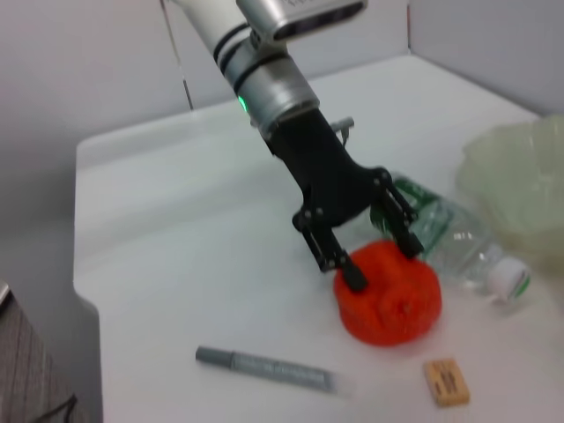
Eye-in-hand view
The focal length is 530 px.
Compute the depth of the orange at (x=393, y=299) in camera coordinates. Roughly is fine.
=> I'd estimate 39 cm.
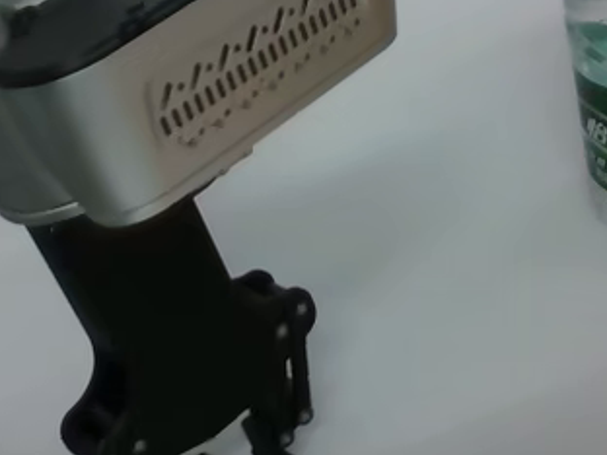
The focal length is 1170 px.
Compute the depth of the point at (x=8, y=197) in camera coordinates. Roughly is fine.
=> I'd estimate 32 cm.
